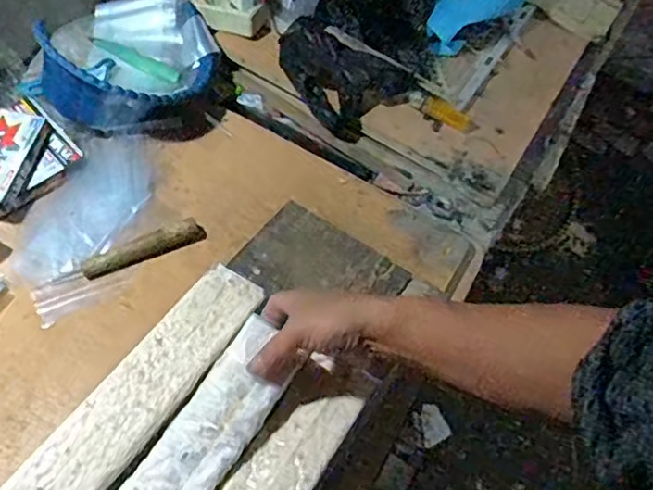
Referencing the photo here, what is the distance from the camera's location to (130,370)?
0.570 meters

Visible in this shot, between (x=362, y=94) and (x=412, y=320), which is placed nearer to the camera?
(x=412, y=320)

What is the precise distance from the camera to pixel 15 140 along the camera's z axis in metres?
0.728

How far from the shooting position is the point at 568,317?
1.587 ft

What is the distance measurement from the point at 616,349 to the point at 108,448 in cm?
41.1

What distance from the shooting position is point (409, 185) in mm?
863

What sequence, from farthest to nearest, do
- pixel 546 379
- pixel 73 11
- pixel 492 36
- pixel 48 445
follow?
pixel 492 36 > pixel 73 11 > pixel 48 445 > pixel 546 379

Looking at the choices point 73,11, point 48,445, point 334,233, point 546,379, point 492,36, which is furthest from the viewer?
point 492,36

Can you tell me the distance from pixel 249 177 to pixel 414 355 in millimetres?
371

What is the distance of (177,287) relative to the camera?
721 mm

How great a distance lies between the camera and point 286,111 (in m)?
0.906

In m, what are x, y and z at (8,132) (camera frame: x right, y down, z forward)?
(-0.410, -0.144, 0.730)

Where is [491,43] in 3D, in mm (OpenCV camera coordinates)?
(262, -328, 990)

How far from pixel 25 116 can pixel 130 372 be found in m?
0.403

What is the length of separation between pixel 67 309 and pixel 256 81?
17.57 inches

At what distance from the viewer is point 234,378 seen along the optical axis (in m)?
0.557

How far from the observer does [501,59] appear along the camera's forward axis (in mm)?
983

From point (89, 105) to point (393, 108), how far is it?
16.91 inches

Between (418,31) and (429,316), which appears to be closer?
(429,316)

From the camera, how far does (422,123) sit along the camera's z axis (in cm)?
87.9

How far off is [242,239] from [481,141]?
1.224ft

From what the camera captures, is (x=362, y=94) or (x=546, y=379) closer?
(x=546, y=379)

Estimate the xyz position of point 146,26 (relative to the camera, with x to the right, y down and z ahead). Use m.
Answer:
(-0.272, -0.332, 0.868)
